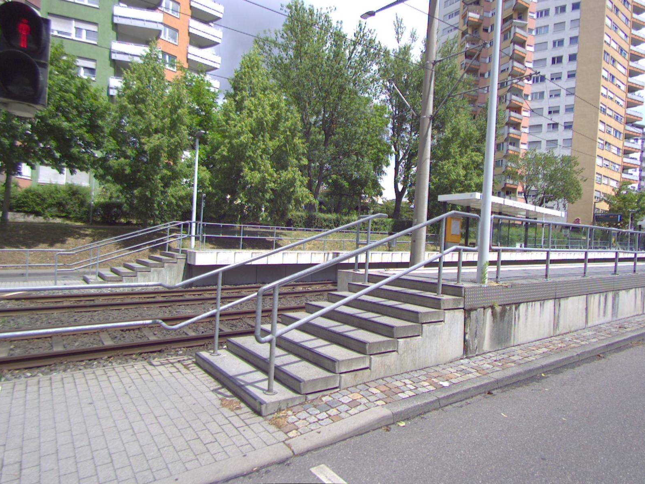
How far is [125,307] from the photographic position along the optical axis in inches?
316

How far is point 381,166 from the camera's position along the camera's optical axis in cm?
5651

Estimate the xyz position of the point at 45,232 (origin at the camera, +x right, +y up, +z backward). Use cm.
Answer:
(-1309, 43, -1811)

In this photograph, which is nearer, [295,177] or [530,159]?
[295,177]

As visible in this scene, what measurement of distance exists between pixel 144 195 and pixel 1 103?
1799cm

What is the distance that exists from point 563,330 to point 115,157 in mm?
18820

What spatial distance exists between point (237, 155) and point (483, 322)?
61.4 ft

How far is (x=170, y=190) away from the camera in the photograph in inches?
761

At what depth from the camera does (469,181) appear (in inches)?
1389

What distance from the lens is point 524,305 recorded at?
5963 mm

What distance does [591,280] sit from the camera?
7424 mm

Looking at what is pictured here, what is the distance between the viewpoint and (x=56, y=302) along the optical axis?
872 cm

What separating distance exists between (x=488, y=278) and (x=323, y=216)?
93.0ft

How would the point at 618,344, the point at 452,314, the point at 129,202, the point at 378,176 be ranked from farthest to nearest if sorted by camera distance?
the point at 378,176, the point at 129,202, the point at 618,344, the point at 452,314

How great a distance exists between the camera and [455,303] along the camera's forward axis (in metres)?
4.89

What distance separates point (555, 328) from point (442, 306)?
3.06m

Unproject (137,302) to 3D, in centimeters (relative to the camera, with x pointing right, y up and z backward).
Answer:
(-423, -132, -885)

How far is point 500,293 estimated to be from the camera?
5.52 m

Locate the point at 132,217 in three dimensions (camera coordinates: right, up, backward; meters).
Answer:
(-12.16, 1.50, -24.74)

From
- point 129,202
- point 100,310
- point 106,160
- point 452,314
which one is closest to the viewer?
point 452,314

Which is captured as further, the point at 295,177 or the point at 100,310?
the point at 295,177

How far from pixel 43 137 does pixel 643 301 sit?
21.2 meters
